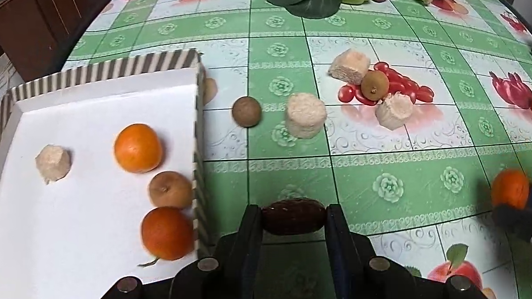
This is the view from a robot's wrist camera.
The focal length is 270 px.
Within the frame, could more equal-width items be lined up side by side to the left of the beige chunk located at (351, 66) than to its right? yes
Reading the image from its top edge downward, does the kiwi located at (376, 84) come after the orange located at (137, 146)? no
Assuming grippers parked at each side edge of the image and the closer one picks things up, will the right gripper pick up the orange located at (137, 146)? no
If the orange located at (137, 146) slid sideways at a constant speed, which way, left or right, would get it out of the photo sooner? left
